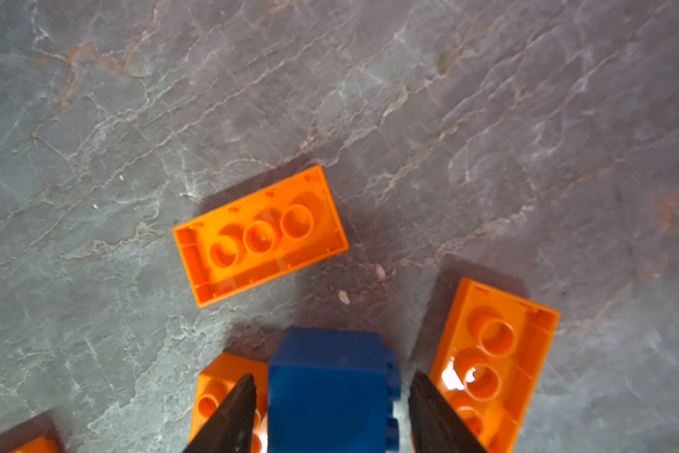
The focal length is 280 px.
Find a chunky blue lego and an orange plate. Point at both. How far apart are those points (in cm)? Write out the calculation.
Chunky blue lego: at (332, 373), depth: about 9.0 cm
Orange plate: at (219, 377), depth: about 10.7 cm
Difference across the image: about 4.4 cm
Depth difference = 10.7 - 9.0 = 1.7 cm
Distance = sqrt(difference across the image^2 + depth difference^2) = sqrt(4.4^2 + 1.7^2) = 4.7 cm
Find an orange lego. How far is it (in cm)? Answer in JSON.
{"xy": [500, 329], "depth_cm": 10.1}
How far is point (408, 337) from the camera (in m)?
0.115
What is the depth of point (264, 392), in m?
0.107
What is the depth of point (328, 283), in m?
0.119
